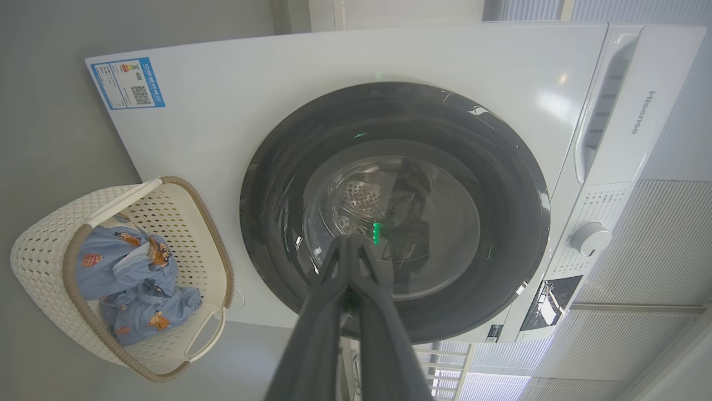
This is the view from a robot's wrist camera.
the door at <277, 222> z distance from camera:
421 mm.
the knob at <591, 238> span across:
50 mm.
